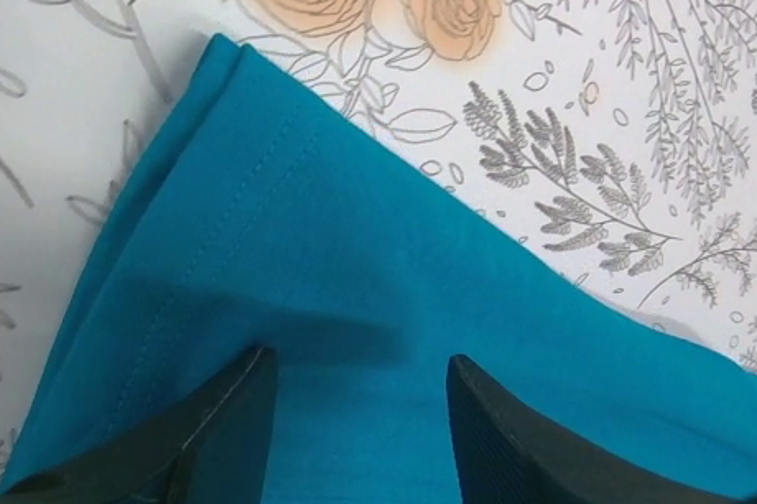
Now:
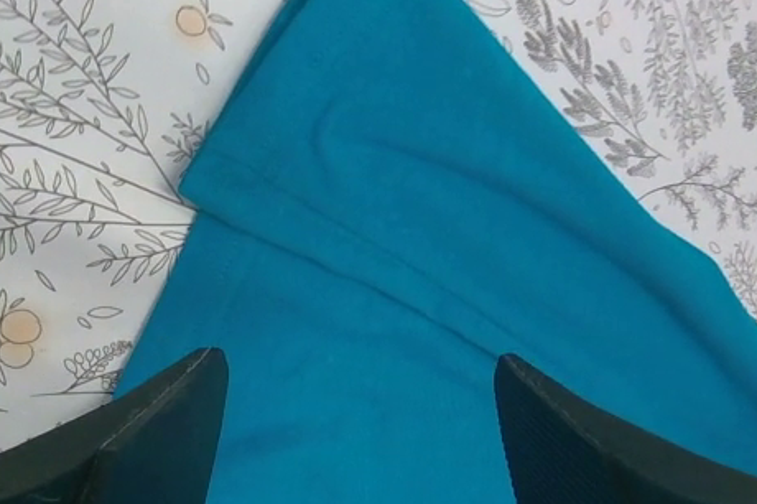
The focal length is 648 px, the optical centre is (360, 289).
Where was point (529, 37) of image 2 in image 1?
[486, 151]
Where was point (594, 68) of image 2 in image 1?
[580, 161]
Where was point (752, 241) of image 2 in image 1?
out of view
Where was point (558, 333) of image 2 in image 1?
hidden
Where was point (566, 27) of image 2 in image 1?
[538, 120]
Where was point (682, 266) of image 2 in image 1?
[700, 366]
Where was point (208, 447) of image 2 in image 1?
on the gripper
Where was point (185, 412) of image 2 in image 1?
on the gripper
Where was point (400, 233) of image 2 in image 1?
[330, 465]
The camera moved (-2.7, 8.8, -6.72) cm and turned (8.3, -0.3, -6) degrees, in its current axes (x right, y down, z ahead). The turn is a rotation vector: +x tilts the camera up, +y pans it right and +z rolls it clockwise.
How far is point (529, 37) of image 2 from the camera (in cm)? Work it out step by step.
In image 1: (486, 151)
Lens distortion: small
With the camera's turn undone = (486, 151) rotated by (-8.3, 0.3, 6) degrees = (496, 260)
Disparity in y = 260 - 37 = 223 px
Pixels from centre = 260 - 289 = -29 px
Depth = (focal length × move down - pixels from centre × move ahead) / disparity = (648 × 8.8 - (-29) × (-6.72)) / 223 = (5702.4 - 194.88) / 223 = 5507.52 / 223 = 24.7 cm
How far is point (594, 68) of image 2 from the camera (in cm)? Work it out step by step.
In image 1: (580, 161)
Lens distortion: small
With the camera's turn undone = (580, 161) rotated by (-8.3, 0.3, 6) degrees = (588, 280)
Disparity in y = 280 - 68 = 212 px
Pixels from centre = 280 - 289 = -9 px
Depth = (focal length × move down - pixels from centre × move ahead) / disparity = (648 × 8.8 - (-9) × (-6.72)) / 212 = (5702.4 - 60.48) / 212 = 5641.92 / 212 = 26.6 cm
